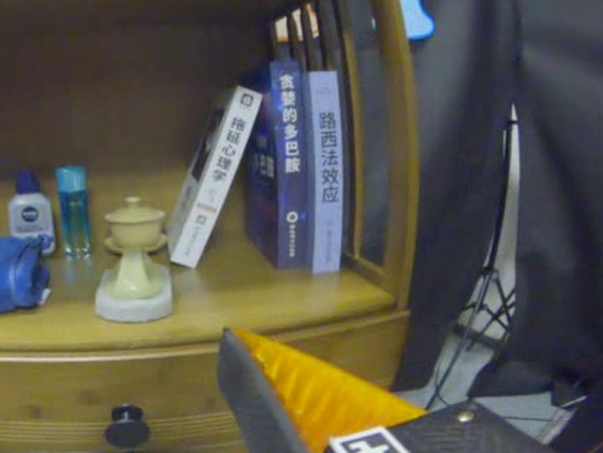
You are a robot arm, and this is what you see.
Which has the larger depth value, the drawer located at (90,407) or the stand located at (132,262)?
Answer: The stand sits farther back.
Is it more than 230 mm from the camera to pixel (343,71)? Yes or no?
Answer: Yes
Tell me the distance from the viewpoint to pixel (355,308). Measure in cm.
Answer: The camera is 47.4 cm from pixel (355,308).
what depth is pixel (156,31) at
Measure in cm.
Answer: It's 65.5 cm away.
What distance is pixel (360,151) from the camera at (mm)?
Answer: The depth is 537 mm.
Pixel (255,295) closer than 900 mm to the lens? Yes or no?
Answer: Yes
